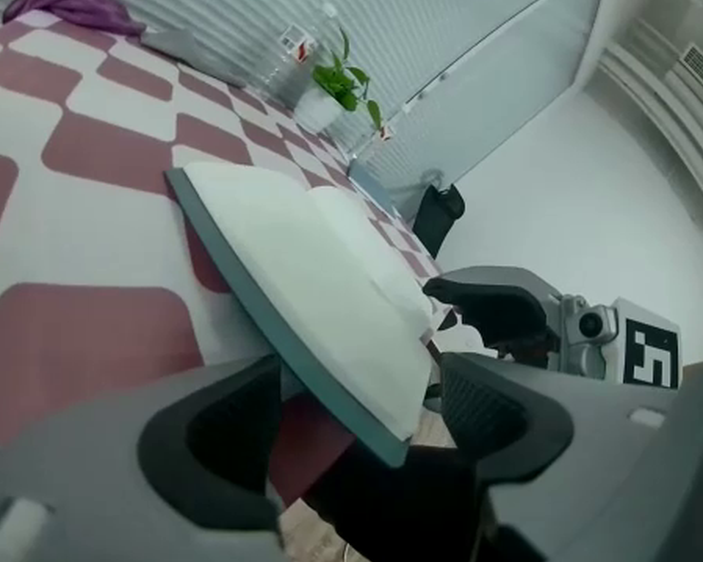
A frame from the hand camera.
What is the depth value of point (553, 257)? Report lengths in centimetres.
142.4 cm.
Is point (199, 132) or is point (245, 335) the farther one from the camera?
Point (199, 132).
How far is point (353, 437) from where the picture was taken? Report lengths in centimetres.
12.5 cm.
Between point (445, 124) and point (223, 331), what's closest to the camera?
Point (223, 331).
